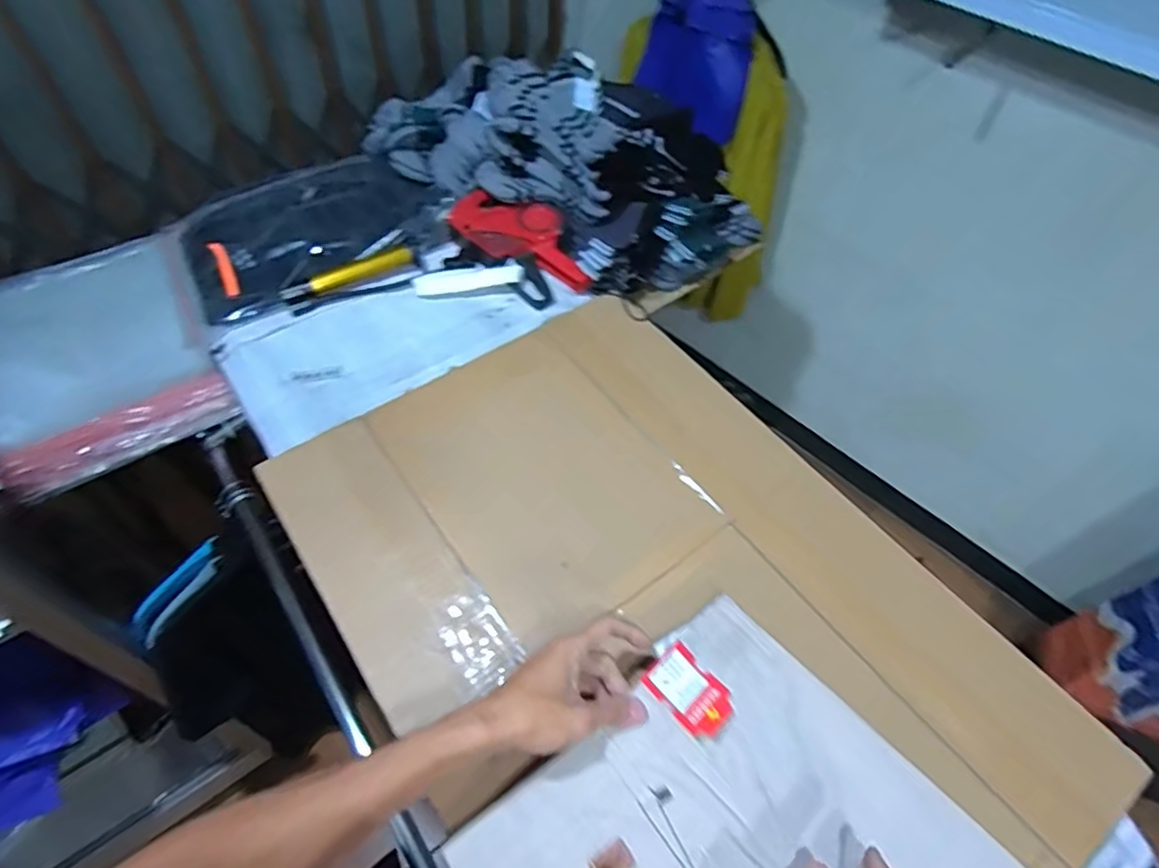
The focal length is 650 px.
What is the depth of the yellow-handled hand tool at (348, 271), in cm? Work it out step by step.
Edges: (280, 297), (414, 252)
Real size parallel to the image plane ≈ 19.1 cm
Size in the image = sqrt((414 - 280)^2 + (297 - 252)^2) = 141 px
Depth = focal length * real size / size in the image = 650 * 19.1 / 141 = 88.0 cm
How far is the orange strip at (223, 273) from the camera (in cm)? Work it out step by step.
Edges: (213, 242), (236, 298)
Real size parallel to the image plane ≈ 8.4 cm
Size in the image = sqrt((236 - 213)^2 + (298 - 242)^2) = 61 px
Depth = focal length * real size / size in the image = 650 * 8.4 / 61 = 89.5 cm
